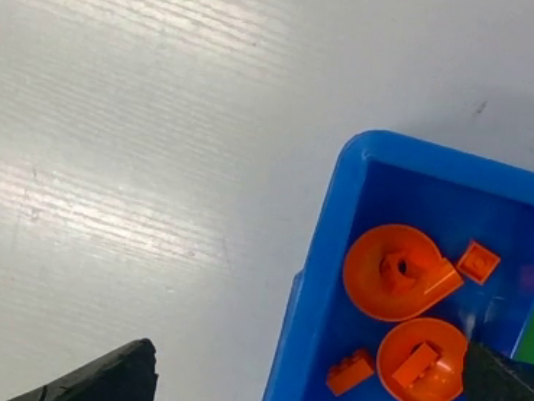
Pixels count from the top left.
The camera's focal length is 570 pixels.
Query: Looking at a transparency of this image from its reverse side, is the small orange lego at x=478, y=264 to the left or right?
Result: left
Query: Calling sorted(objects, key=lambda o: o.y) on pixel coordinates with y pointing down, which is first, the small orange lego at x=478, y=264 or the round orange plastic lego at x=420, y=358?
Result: the small orange lego
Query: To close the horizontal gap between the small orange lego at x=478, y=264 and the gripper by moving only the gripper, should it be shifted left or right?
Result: right
